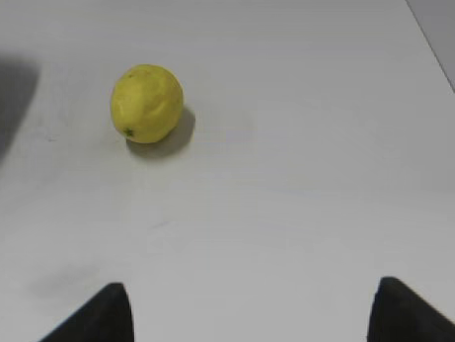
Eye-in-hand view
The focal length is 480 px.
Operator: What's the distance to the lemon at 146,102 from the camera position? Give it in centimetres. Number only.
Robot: 39.1
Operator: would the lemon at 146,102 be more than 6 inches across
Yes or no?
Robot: No
